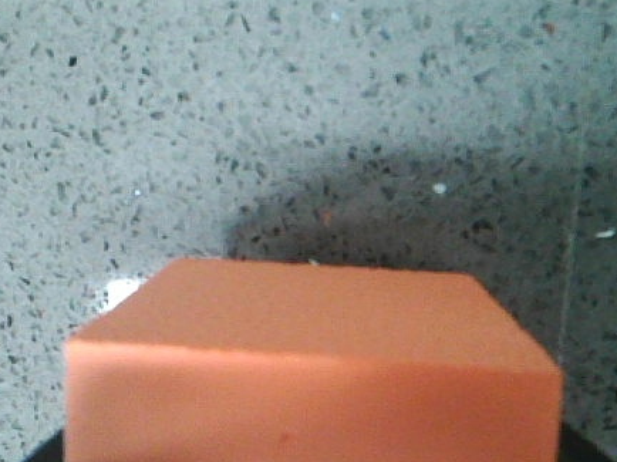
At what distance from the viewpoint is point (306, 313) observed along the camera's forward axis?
102mm

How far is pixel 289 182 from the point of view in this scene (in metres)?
0.150

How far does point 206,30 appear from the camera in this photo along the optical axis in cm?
14.8

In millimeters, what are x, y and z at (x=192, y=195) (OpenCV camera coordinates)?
(-26, -8, 154)

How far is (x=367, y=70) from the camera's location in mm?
143

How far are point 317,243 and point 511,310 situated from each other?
0.042m

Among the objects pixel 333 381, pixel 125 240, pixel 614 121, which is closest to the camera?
pixel 333 381

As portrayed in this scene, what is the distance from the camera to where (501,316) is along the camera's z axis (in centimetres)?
10.6

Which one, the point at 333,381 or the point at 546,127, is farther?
the point at 546,127

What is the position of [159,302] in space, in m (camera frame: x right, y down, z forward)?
(-0.022, 0.011, 0.105)

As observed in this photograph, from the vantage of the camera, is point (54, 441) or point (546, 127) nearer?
point (54, 441)

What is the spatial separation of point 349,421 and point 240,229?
0.075m

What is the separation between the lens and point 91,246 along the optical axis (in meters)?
0.161

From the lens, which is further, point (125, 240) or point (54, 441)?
point (125, 240)

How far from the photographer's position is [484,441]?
85mm

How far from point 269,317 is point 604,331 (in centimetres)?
7.8

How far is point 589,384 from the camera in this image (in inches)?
5.65

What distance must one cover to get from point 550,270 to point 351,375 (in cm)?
7.3

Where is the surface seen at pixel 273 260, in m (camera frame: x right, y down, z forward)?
(-0.008, 0.007, 0.153)

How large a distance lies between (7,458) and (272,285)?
99mm

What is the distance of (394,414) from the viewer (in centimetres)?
8.4

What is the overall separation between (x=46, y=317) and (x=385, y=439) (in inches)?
4.24

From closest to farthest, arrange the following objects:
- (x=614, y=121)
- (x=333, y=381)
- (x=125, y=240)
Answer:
(x=333, y=381) < (x=614, y=121) < (x=125, y=240)
